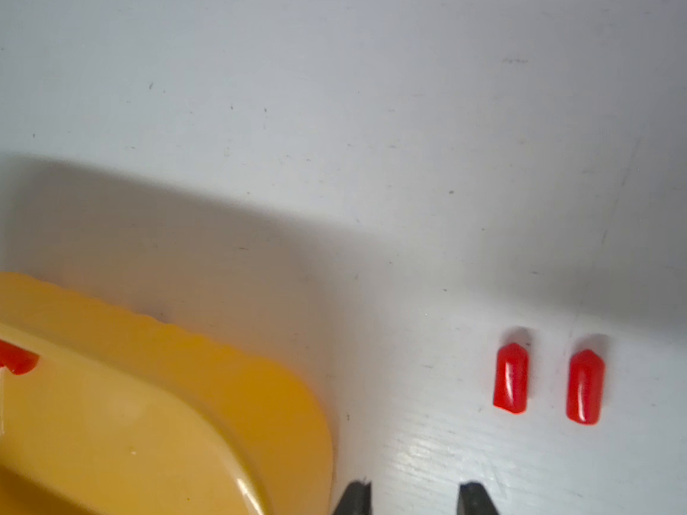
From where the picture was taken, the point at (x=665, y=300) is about 0.12 m away.
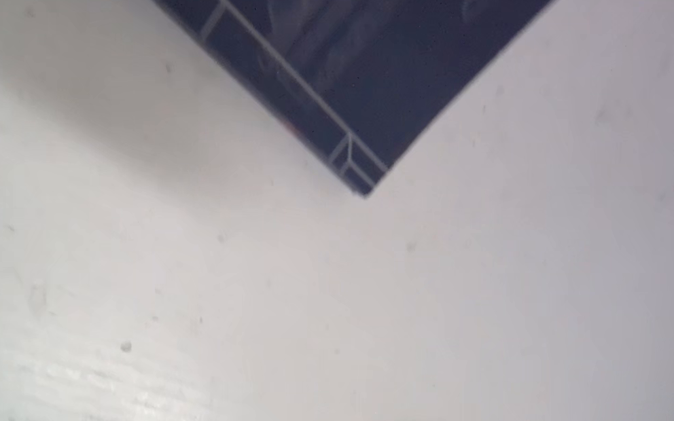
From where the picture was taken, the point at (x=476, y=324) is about 0.21 m away.
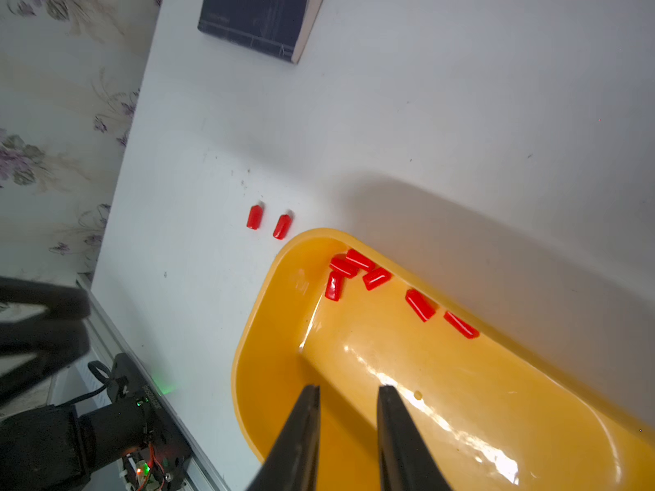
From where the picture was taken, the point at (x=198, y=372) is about 0.34 m away.
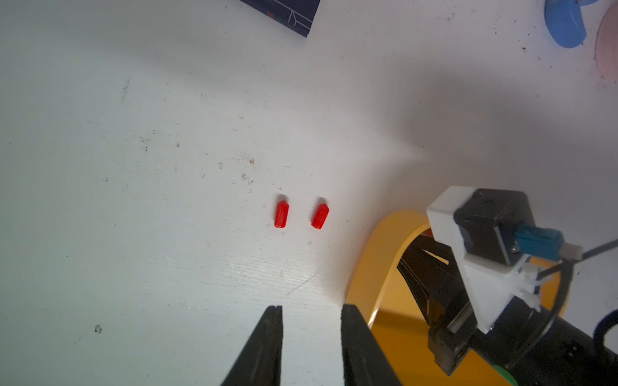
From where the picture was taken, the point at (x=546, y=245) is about 0.12 m away.
